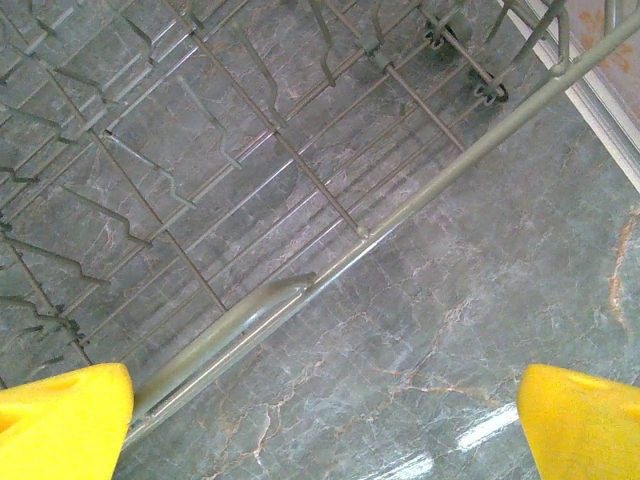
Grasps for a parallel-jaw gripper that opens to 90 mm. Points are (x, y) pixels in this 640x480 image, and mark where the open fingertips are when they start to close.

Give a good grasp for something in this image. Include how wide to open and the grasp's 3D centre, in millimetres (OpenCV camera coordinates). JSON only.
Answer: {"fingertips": [[302, 192], [329, 169]], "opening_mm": 27, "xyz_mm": [-6, -43, 302]}

